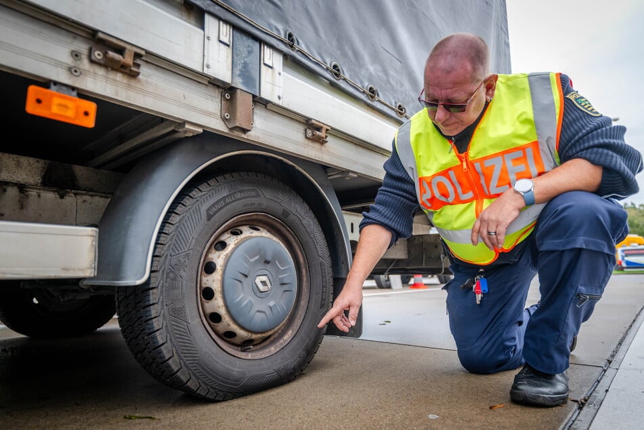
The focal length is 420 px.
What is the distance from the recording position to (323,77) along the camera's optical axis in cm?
177

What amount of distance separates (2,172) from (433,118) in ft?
5.03

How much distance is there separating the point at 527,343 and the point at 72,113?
1601mm

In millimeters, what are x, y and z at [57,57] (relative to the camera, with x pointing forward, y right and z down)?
(1035, -654, -389)

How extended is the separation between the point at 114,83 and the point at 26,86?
0.24m

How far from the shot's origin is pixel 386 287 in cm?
1012

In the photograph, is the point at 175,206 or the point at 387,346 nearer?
the point at 175,206

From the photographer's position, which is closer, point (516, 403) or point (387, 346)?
point (516, 403)

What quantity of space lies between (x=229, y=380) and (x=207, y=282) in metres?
0.35

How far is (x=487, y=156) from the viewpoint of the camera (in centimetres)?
156

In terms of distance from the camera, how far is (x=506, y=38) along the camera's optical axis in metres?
3.37

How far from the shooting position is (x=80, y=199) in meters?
1.62

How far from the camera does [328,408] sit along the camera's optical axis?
4.64 ft

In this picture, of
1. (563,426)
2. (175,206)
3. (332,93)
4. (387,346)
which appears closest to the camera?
(563,426)

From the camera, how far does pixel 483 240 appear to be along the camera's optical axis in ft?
4.67

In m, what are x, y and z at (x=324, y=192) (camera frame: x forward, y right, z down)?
(1.87, 0.01, -0.10)

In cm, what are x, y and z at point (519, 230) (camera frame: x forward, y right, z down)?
(158, 75, 6)

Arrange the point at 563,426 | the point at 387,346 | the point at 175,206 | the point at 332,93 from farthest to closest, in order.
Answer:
the point at 387,346, the point at 332,93, the point at 175,206, the point at 563,426

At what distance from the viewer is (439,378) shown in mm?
1813

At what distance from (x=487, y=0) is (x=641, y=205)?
72.2m

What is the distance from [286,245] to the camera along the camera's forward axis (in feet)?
5.79

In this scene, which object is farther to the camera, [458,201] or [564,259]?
[458,201]

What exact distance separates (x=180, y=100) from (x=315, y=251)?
833 mm
